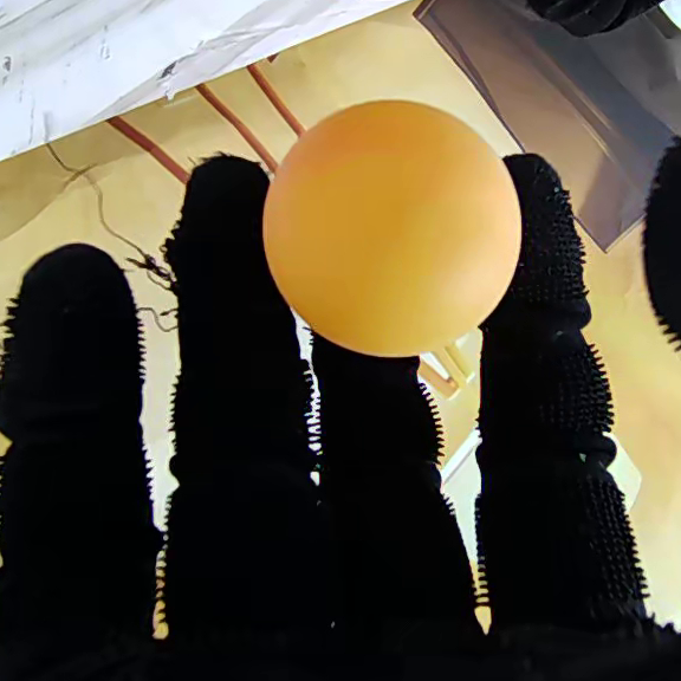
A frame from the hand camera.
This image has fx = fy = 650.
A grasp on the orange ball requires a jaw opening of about 4 centimetres.
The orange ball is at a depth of 8 centimetres.
